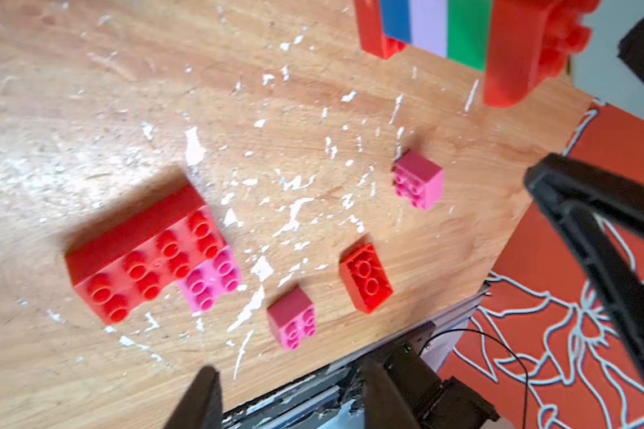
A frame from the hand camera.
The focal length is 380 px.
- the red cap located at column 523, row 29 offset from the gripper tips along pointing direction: 3.0 inches
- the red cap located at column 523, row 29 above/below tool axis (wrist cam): up: 2.7 inches
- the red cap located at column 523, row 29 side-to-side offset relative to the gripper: right: 3.3 inches
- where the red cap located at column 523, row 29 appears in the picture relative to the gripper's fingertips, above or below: above
